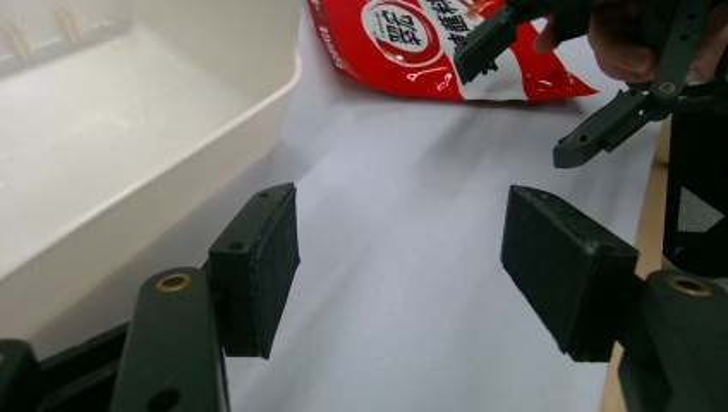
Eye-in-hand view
How far away from the viewer does the packet at (404, 43) sit?
Answer: It's roughly 0.287 meters from the lens.
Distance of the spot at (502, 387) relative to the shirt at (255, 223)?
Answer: This photo doesn't show any shirt.
how far apart the spot at (55, 215) and the spot at (581, 376)
Answer: Around 0.249 meters, point to point.
The spot at (397, 28) — depth?
Answer: I'd say 0.297 meters.
Give the pixel coordinates of the tray.
Answer: (129, 129)
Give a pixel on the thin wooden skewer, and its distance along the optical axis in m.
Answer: I can't answer that: there isn't a thin wooden skewer in the photo.
